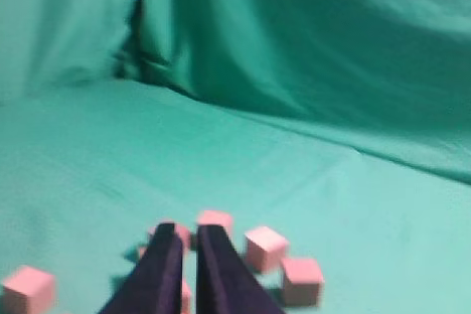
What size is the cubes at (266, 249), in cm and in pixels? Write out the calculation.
Real span ≈ 4.5 cm
Opposite edges: (266, 226), (266, 273)
Span in the image = 273 - 226 = 47 px
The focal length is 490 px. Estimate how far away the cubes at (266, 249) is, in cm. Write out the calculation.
Distance = focal length · real span / span in the image = 490 · 4.5 / 47 = 46.9 cm
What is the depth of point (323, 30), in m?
0.818
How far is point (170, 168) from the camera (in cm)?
70.2
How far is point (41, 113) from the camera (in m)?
0.908
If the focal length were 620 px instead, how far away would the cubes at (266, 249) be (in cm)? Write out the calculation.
Distance = focal length · real span / span in the image = 620 · 4.5 / 47 = 59.4 cm
